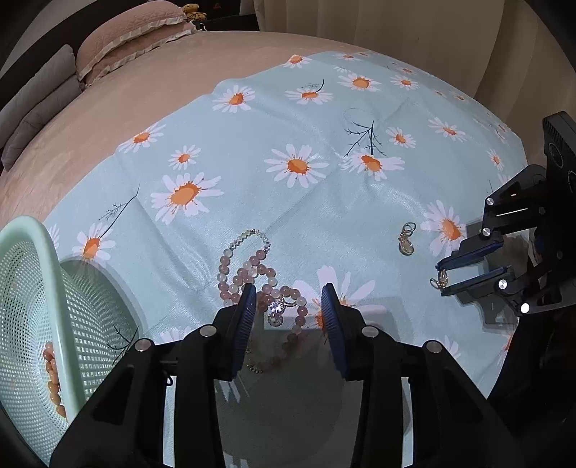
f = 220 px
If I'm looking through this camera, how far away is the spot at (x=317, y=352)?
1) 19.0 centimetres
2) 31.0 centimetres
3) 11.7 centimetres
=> 3) 11.7 centimetres
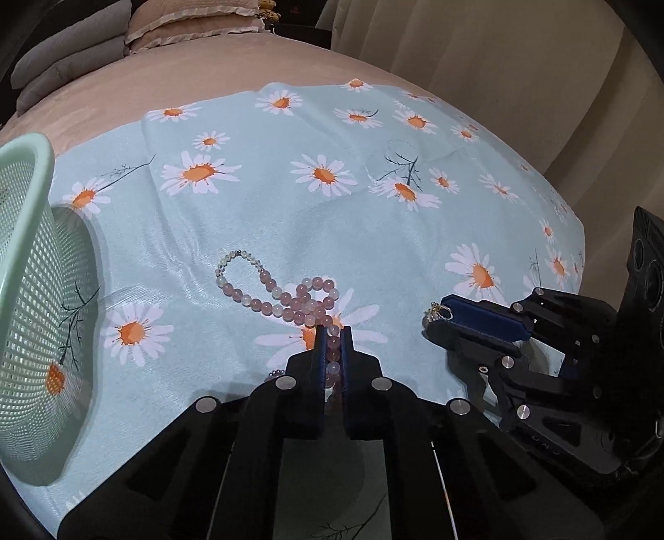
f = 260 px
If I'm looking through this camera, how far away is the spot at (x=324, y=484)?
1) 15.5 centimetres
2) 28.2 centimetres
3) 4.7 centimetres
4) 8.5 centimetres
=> 4) 8.5 centimetres
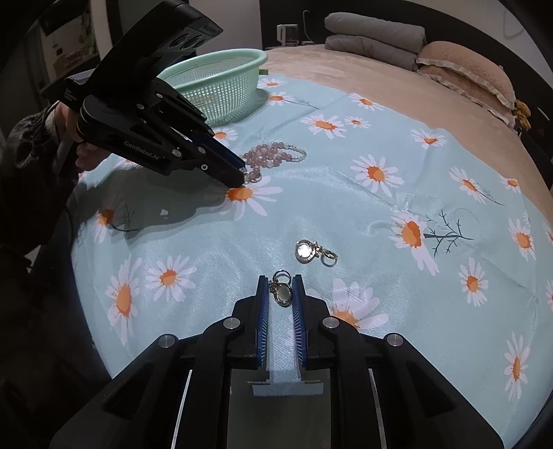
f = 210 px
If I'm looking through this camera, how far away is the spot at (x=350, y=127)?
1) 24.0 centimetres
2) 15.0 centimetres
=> 1) 24.0 centimetres
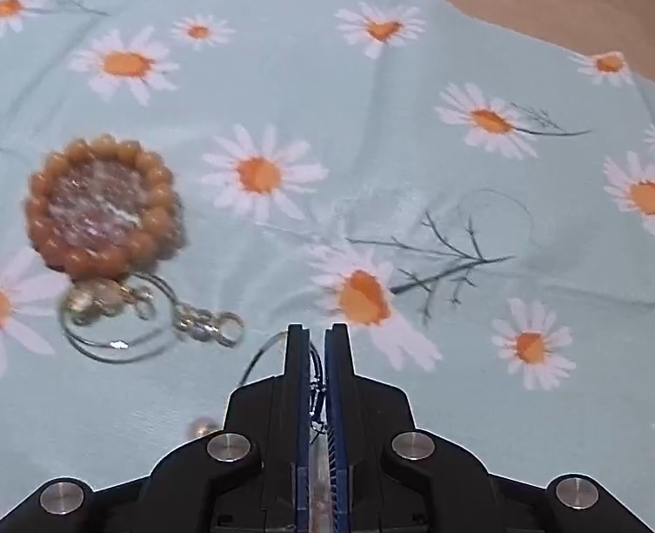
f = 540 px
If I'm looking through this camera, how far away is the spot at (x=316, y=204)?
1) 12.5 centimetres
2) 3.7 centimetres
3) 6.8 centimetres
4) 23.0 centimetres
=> 4) 23.0 centimetres
